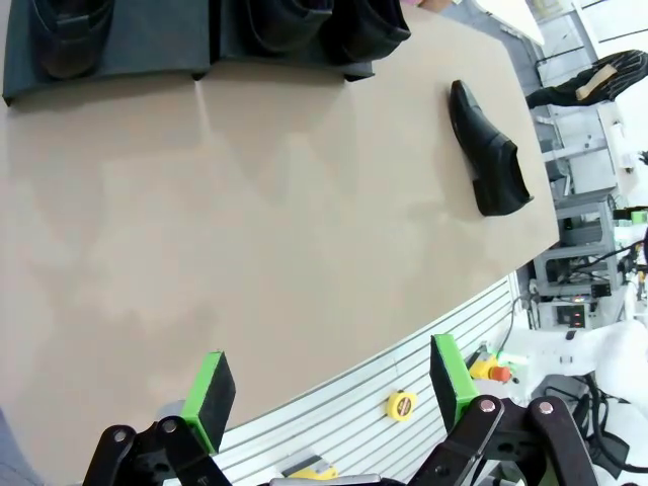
Tell me how far into the scene the surface at (383, 373) sits, measured from the camera. Tell me briefly.
The depth of the surface at (383, 373) is 67.2 centimetres.
Does the camera see the surface at (591, 44) at a greater distance than the surface at (46, 391)?
yep
Give me the depth of the surface at (397, 420). Tell me briefly.
The distance from the camera to the surface at (397, 420) is 65.4 centimetres.
